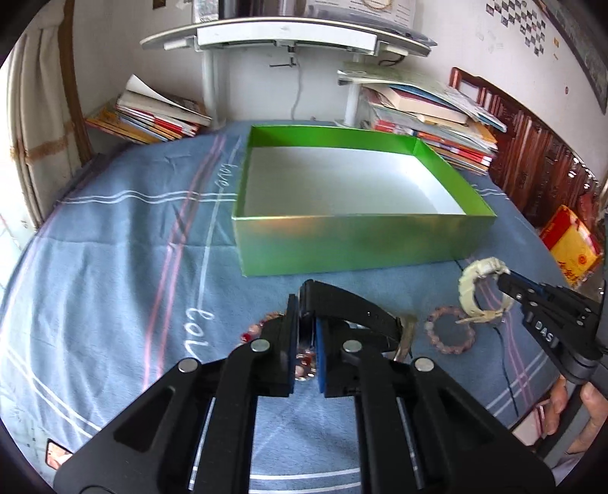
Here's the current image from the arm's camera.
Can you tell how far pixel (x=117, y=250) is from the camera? 0.221 m
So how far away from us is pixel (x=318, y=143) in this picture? 0.333 m
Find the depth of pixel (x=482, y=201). 0.220 m
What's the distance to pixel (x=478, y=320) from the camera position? 0.167 m
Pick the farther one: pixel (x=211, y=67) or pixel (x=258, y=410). pixel (x=211, y=67)
